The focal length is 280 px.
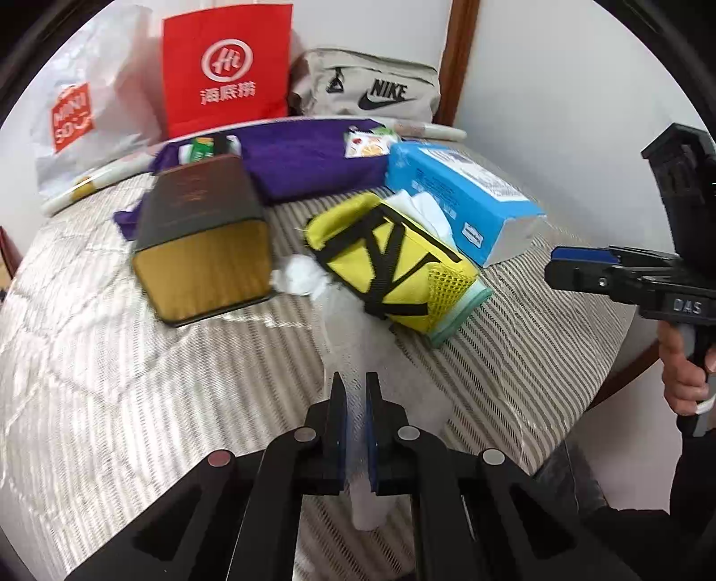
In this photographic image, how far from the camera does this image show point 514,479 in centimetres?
5.4

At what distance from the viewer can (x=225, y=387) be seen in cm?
13.2

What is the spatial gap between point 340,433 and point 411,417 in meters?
0.063

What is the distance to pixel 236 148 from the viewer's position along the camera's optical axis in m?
0.279

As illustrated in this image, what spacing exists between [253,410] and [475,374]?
13.1 centimetres

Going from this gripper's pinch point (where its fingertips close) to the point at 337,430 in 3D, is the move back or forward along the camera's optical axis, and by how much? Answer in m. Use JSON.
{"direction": "back", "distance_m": 0.048}

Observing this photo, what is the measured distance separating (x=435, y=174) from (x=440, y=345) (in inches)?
6.08

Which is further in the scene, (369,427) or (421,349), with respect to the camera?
(421,349)

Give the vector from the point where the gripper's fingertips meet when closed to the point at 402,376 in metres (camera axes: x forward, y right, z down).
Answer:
(0.014, 0.027, 0.001)

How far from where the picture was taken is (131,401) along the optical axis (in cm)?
11.3

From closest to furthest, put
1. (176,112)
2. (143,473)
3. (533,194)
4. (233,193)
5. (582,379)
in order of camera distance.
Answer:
(143,473) → (233,193) → (582,379) → (176,112) → (533,194)

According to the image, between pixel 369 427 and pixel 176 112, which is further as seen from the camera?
pixel 176 112

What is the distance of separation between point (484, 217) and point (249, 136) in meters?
0.350

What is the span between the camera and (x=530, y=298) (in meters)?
0.213

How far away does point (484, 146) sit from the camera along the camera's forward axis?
605mm

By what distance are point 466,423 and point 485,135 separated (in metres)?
0.769

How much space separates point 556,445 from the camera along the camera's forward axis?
5.09 inches

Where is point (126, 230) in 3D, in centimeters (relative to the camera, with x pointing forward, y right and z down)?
(18.6, -21.4, -7.5)

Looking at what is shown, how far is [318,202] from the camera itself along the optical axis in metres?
0.257

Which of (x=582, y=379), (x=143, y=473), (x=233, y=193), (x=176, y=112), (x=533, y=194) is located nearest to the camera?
(x=143, y=473)

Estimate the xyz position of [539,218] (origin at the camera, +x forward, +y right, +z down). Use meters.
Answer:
(0.208, 0.177, -0.087)

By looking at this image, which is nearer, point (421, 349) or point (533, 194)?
point (421, 349)

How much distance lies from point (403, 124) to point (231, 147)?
0.353 m

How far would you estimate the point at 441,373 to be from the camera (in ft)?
0.507

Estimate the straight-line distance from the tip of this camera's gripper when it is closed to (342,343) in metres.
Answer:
0.020

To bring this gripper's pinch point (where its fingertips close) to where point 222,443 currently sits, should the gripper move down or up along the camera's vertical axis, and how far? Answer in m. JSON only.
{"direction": "down", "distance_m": 0.031}

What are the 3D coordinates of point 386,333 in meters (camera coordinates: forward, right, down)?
(0.156, 0.019, 0.013)
